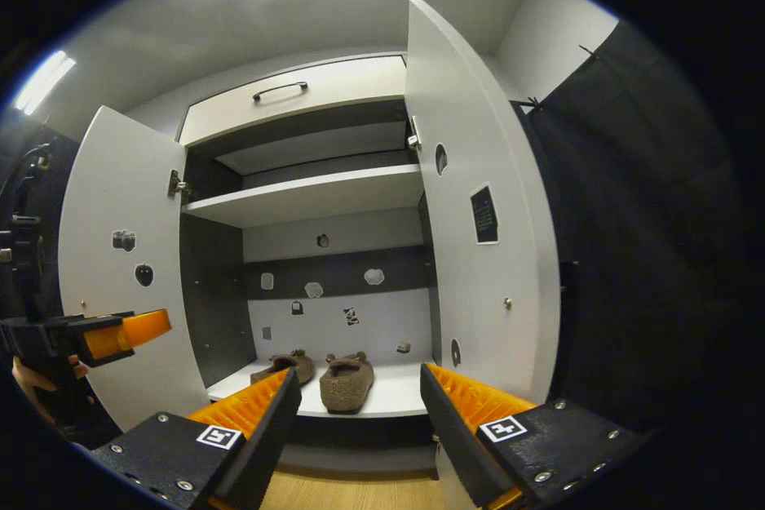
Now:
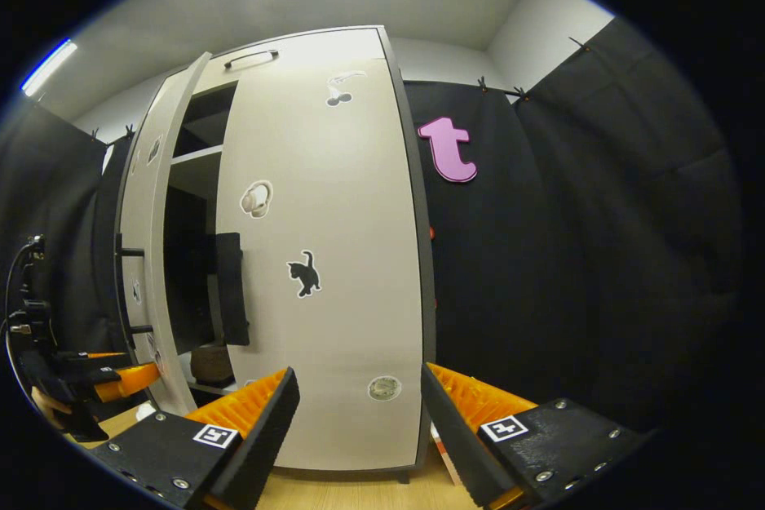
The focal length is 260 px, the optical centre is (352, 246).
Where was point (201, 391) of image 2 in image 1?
hidden
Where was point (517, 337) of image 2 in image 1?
hidden
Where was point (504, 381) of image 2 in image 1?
hidden
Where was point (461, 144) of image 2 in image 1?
hidden
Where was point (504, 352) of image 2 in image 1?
hidden
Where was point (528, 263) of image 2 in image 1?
hidden
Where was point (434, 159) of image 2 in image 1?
hidden
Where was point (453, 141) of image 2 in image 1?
hidden
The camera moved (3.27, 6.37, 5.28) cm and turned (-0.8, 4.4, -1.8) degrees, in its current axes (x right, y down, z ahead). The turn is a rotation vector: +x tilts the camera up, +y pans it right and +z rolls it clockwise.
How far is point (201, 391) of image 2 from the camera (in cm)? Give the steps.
Match in image 1: hidden, so can't triangulate
Depth ≈ 34.3 cm
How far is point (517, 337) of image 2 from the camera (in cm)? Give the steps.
Match in image 1: hidden, so can't triangulate
Depth ≈ 68.7 cm
